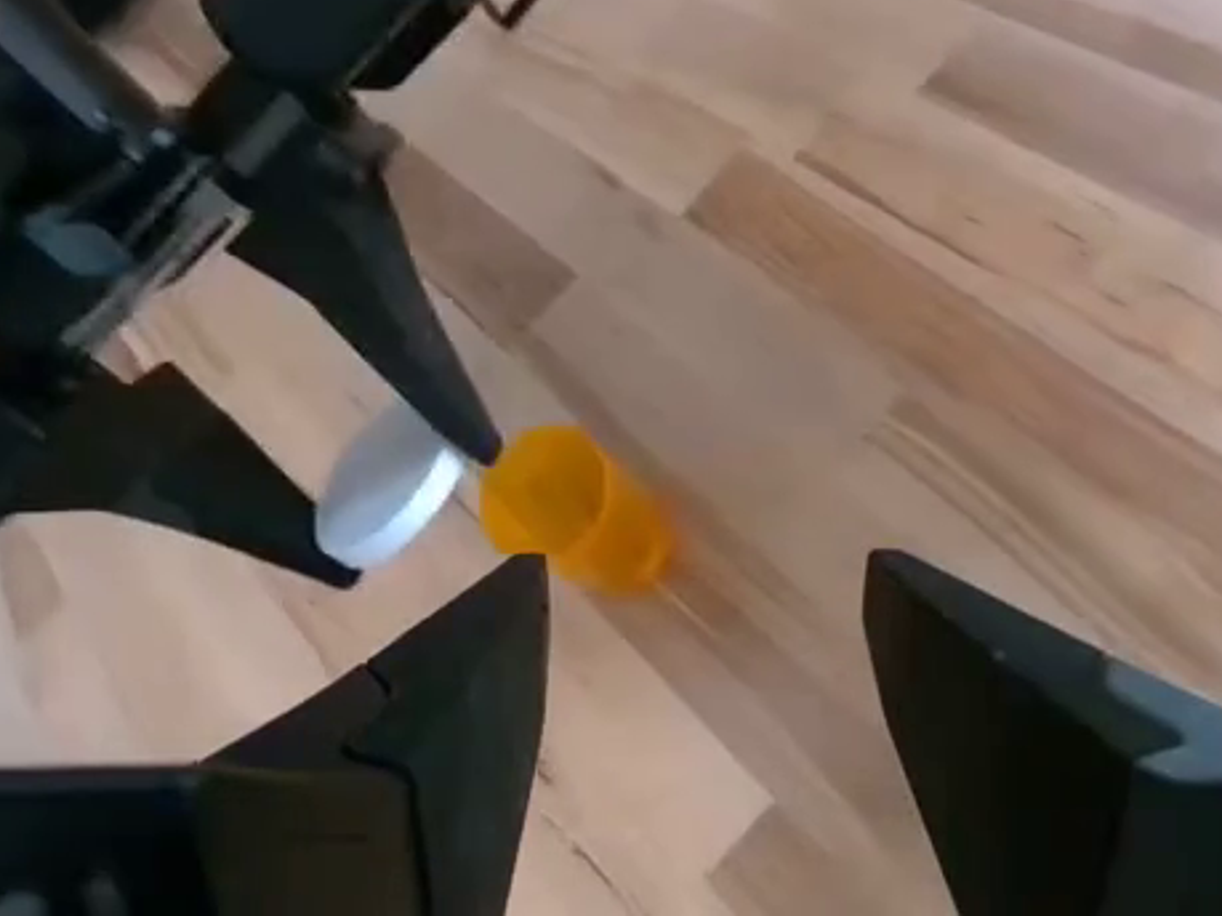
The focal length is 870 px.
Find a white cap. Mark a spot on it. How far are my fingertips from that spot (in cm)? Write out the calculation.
Where the fingertips would meet: at (724, 584), depth ≈ 10.9 cm
White cap: at (400, 464), depth ≈ 20.6 cm
Ahead = object depth - fingertip depth = 20.6 - 10.9 = 9.7 cm
Right of the fingertips ≈ -6.8 cm
Down from the fingertips ≈ -1.2 cm
Total distance = √(ahead² + right² + down²) = √(9.7² + (-6.8)² + (-1.2)²) = 11.9 cm
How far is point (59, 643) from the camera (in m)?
0.392
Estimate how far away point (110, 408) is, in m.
0.201
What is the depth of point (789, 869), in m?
0.254
